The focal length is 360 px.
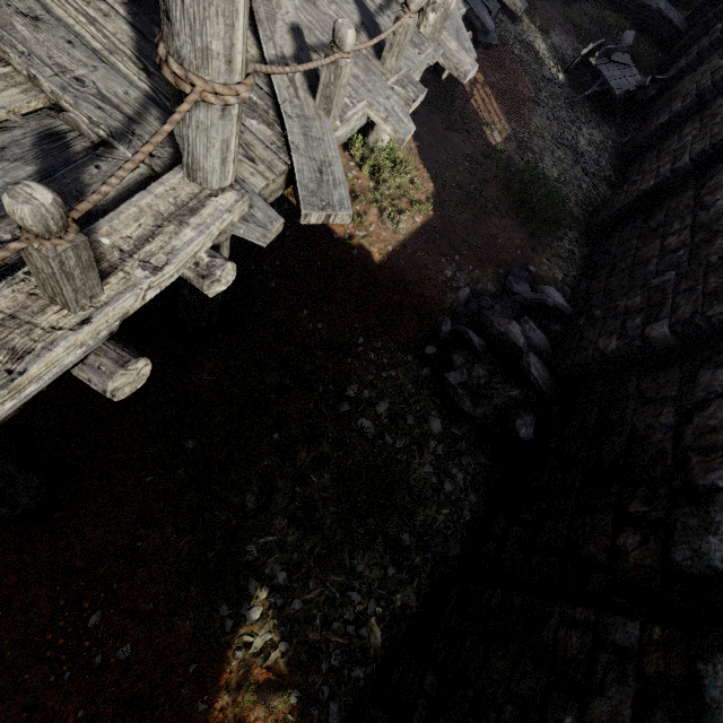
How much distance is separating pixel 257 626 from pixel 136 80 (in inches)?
199

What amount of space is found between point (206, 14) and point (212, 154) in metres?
0.74

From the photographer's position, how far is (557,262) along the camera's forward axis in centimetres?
821

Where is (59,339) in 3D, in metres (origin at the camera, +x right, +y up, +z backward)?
(-1.63, 0.12, -1.95)

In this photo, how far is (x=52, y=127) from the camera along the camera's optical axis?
254cm

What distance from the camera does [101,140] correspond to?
8.66 feet

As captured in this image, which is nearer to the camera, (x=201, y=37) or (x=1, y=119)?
(x=201, y=37)

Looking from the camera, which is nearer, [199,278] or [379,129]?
[199,278]

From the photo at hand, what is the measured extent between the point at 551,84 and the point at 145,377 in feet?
48.4

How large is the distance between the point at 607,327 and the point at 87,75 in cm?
661

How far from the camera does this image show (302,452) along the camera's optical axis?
14.9 feet

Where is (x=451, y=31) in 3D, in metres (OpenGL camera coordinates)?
(1.33, 4.88, -5.34)

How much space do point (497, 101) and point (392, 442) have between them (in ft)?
32.7

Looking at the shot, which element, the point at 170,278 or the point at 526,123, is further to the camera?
the point at 526,123

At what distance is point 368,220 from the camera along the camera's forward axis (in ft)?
20.9

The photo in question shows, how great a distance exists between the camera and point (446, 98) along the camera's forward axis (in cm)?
859

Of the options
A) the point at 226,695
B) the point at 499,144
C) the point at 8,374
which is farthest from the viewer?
the point at 499,144

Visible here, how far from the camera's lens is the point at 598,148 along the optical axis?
11.2m

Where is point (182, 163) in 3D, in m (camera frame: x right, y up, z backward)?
(-1.25, 1.39, -2.53)

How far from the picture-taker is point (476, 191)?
26.0ft

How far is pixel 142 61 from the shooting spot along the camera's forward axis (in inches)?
113

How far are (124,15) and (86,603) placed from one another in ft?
16.4

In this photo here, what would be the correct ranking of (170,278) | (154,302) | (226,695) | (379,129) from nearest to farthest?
(170,278) → (226,695) → (154,302) → (379,129)
